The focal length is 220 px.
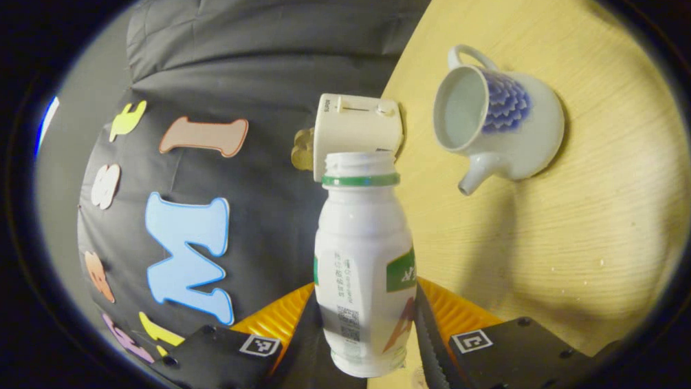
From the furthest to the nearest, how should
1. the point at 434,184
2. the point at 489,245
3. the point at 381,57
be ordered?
the point at 381,57
the point at 434,184
the point at 489,245

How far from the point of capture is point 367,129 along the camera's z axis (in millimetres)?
353

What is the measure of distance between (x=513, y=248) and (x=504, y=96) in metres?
0.13

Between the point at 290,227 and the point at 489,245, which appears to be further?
the point at 290,227

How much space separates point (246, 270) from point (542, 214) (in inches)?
22.19

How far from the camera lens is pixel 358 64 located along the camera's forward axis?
561 millimetres

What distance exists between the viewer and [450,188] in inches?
9.17

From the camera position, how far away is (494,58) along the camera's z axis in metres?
0.14

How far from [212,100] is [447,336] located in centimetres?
83.1

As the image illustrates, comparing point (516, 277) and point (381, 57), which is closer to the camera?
point (516, 277)

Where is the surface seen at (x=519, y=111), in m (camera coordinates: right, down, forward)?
(0.095, -0.051, 0.084)

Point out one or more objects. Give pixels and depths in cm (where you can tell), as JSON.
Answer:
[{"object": "bench", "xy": [593, 225]}, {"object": "lidless teapot", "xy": [504, 125], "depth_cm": 9.0}, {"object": "water bottle", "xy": [363, 266]}]

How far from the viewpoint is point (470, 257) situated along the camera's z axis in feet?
0.60

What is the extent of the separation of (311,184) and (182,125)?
0.51 meters

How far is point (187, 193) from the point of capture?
1.614 feet

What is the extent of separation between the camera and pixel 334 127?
0.35 m

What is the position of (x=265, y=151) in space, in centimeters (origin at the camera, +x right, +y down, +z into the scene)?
(-21.7, -12.9, 55.6)

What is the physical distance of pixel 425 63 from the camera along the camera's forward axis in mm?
294
